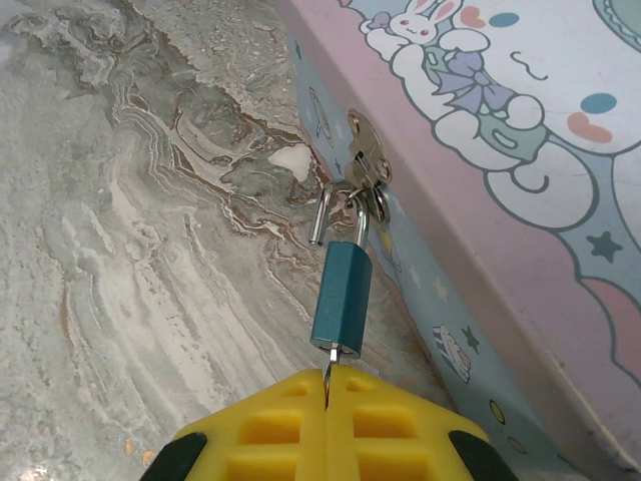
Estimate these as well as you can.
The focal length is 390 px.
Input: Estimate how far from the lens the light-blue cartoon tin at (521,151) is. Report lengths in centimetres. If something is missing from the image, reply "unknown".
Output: 7.9 cm, roughly.
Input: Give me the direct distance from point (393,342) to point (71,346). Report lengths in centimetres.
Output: About 11.8 cm apart.
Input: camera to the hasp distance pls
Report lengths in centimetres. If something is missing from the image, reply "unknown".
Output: 10.3 cm, roughly.
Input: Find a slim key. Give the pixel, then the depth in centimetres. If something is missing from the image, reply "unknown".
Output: (329,374), 8.7 cm
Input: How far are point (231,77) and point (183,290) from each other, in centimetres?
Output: Best guess: 12.2 cm.
